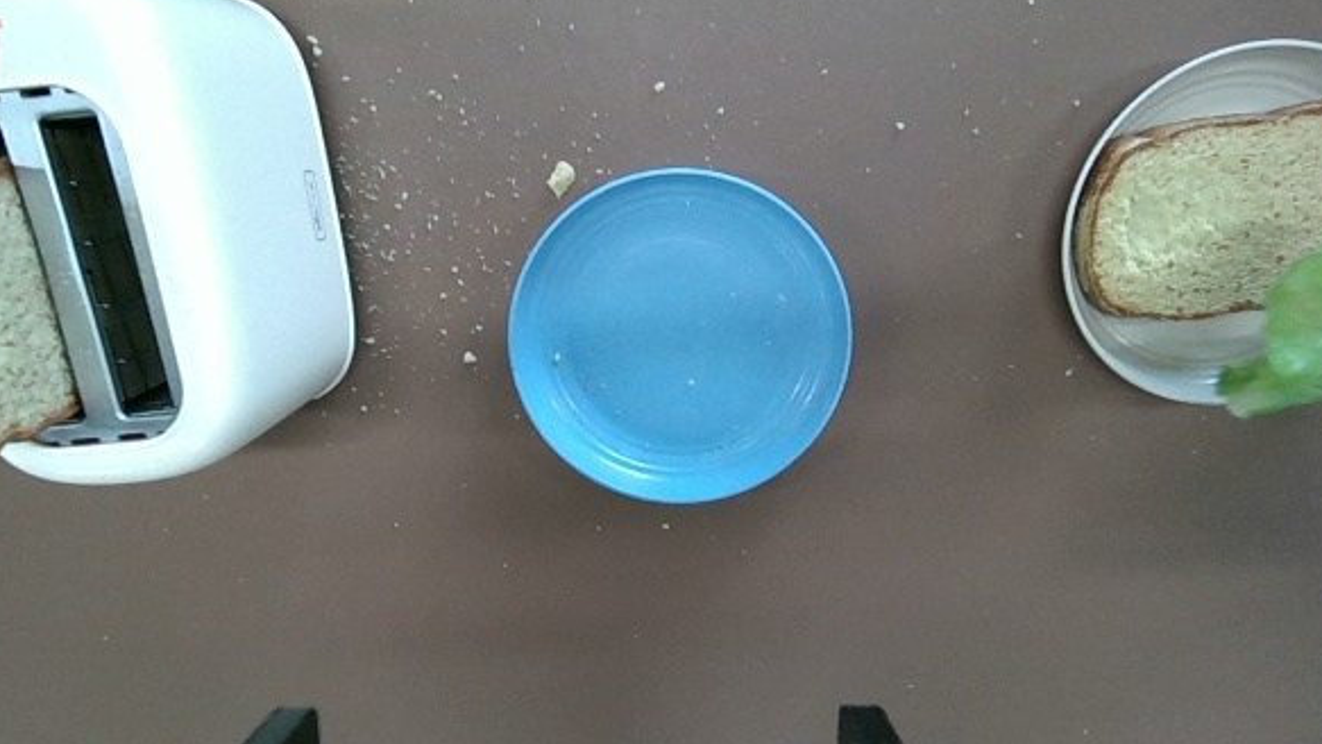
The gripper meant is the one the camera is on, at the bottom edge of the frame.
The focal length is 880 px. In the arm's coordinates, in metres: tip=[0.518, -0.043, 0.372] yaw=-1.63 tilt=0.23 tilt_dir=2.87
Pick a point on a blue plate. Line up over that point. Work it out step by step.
Blue plate: at (679, 314)
Where the gripper would land: (651, 301)
Error right in the image ≈ 0.016 m
Error up in the image ≈ -0.007 m
Image right, in the arm's axes = (cos(yaw), sin(yaw)) = (cos(-1.63), sin(-1.63)) = (-0.059, -0.998)
Image up, in the arm's axes = (-sin(yaw), cos(yaw)) = (0.998, -0.059)
Move = error right × image right + error up × image up = 0.016 × (-0.059, -0.998) + (-0.007) × (0.998, -0.059) = (-0.008, -0.016) m
Target = tip + move = (0.518, -0.043) + (-0.008, -0.016) = (0.510, -0.059) m
Length of the move = √((-0.008)² + (-0.016)²) = 0.018 m
Lined up before moving (within 0.02 m)? 0.018 < 0.02, so yes
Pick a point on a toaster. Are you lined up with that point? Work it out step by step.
Toaster: at (148, 110)
Where the gripper would land: (651, 301)
Error right in the image ≈ -0.195 m
Error up in the image ≈ 0.113 m
Image right, in the arm's axes = (cos(yaw), sin(yaw)) = (cos(-1.63), sin(-1.63)) = (-0.059, -0.998)
Image up, in the arm's axes = (-sin(yaw), cos(yaw)) = (0.998, -0.059)
Move = error right × image right + error up × image up = -0.195 × (-0.059, -0.998) + 0.113 × (0.998, -0.059) = (0.124, 0.188) m
Target = tip + move = (0.518, -0.043) + (0.124, 0.188) = (0.642, 0.145) m
Length of the move = √(0.124² + 0.188²) = 0.225 m
Lined up (within 0.02 m)? 0.225 ≥ 0.02, so no
